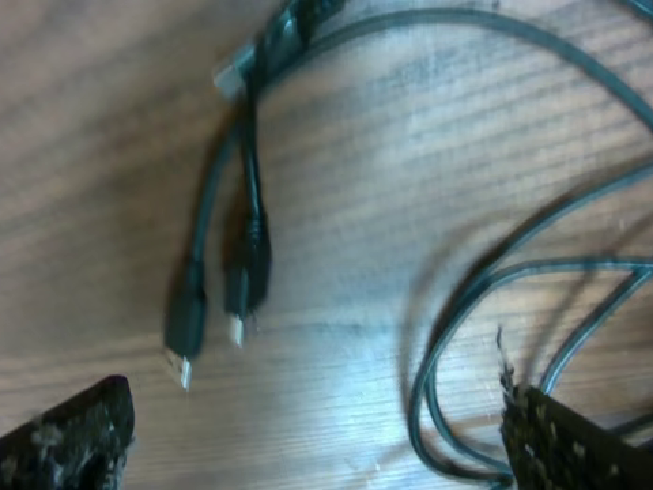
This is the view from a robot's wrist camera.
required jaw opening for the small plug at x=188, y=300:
0.6 inches.
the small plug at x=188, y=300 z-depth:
6.2 inches.
